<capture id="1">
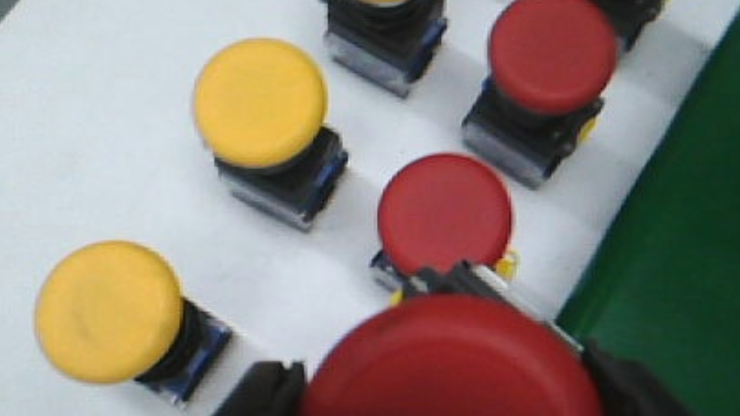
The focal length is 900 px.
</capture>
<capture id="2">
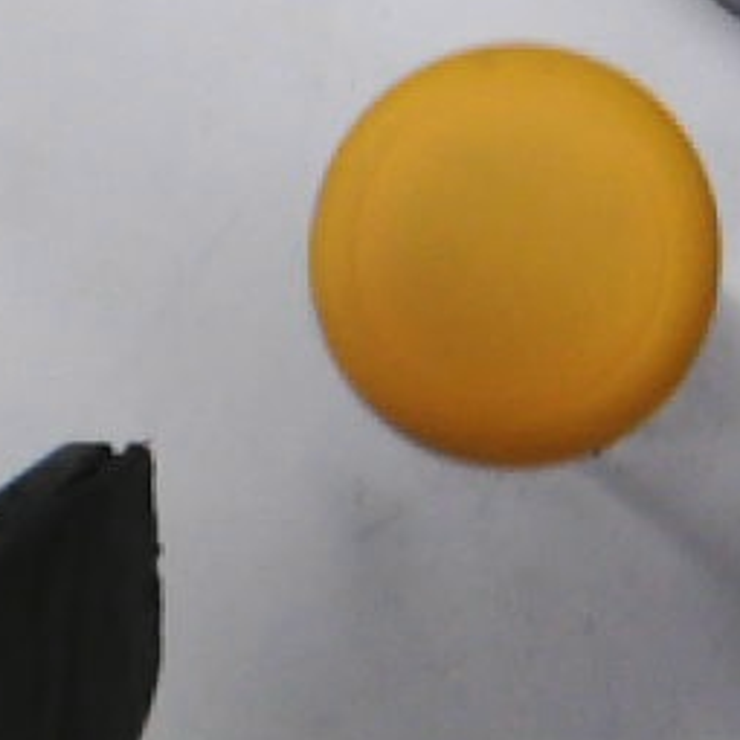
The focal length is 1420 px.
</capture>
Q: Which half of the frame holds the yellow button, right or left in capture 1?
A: left
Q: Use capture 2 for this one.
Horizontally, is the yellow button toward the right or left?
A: right
